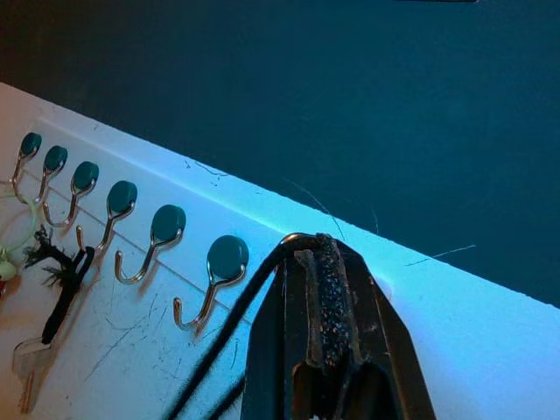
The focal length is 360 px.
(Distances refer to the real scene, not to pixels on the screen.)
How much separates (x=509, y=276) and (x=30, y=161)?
30.9cm

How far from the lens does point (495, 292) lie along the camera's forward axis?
11.6 cm

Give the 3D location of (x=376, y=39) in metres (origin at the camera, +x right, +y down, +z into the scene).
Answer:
(0.043, -0.073, 0.157)

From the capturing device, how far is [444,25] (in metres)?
0.144

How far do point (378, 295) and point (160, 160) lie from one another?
158 millimetres

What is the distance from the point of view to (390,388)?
0.205 feet

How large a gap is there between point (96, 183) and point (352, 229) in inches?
6.55

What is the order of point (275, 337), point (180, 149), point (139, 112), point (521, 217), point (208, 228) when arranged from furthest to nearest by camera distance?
point (139, 112) > point (180, 149) > point (208, 228) > point (521, 217) > point (275, 337)

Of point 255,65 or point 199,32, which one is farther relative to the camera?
point 199,32

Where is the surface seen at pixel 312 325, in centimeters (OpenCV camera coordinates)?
(0.7, 2.5, 7.3)

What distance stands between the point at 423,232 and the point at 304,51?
0.342ft

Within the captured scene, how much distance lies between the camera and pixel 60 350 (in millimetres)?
201

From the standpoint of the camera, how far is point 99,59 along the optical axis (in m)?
0.265

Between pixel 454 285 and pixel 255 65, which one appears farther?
pixel 255 65

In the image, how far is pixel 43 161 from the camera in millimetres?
259

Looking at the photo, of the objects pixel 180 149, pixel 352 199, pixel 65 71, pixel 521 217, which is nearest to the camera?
pixel 521 217

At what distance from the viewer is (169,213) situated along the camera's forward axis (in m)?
0.179

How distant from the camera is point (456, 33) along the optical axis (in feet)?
0.464

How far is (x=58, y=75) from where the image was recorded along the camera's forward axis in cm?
28.9

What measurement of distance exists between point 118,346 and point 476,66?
20.7cm

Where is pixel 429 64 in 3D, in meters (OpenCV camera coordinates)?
(0.061, -0.057, 0.144)

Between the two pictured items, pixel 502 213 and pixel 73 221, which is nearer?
pixel 502 213

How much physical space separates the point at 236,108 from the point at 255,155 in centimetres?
3.1
